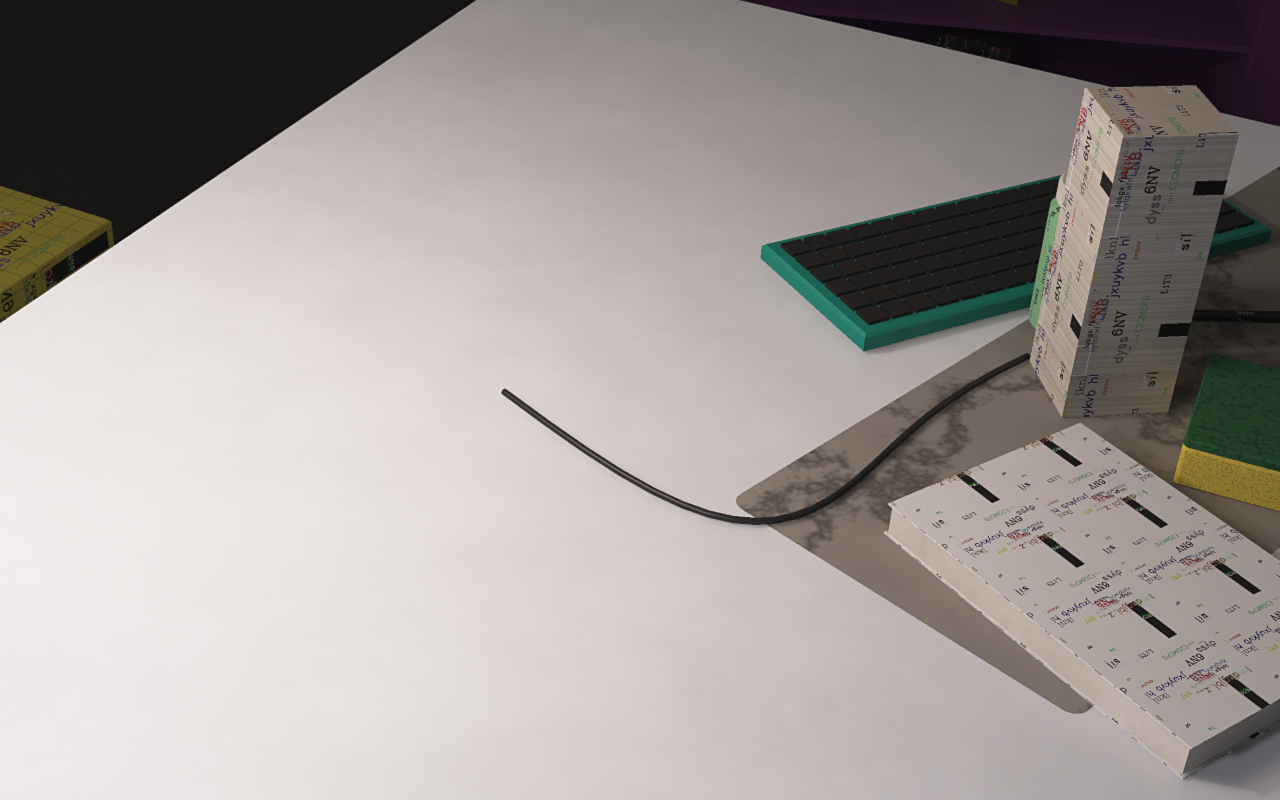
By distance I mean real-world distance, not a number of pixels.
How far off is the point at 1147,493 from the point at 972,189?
407 mm

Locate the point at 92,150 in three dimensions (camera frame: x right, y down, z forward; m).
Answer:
(-0.967, -0.440, 3.340)

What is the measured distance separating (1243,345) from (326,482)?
0.62m

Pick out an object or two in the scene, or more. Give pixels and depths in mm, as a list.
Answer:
- box [1130,248]: 1124 mm

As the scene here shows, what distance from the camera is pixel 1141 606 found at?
1011mm

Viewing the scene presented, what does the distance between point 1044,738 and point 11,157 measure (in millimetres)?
2749

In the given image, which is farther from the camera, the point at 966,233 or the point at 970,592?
the point at 966,233

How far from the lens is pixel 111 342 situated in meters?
1.21

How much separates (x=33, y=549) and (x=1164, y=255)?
26.54 inches

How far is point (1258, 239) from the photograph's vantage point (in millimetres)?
1381

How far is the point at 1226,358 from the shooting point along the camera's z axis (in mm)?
1195

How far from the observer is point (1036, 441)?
1132 mm

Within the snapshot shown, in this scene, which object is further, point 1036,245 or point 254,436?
point 1036,245

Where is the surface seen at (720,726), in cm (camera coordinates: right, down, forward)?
(4.1, 16.4, 95.3)

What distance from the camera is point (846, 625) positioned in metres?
1.02

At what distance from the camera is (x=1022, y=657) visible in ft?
3.30

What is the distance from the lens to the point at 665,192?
1409 mm
